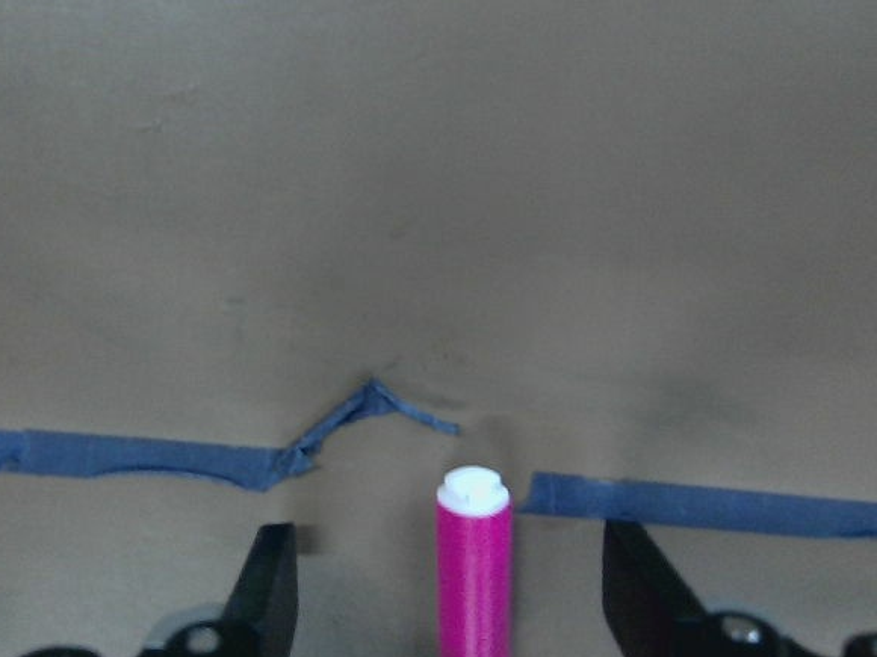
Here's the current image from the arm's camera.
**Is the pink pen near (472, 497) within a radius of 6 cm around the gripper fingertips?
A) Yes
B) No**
A)

